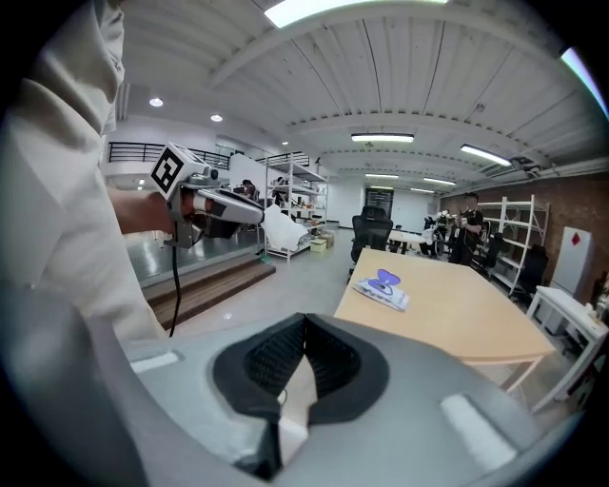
Relative to the camera, the point at <232, 284> sits at a depth of 1.74 m.
Relative to the camera, the wipe located at <284, 229> sits at a depth of 0.21 m.
Relative to the camera, the point at <379, 215> sits at a depth of 1.65 m.
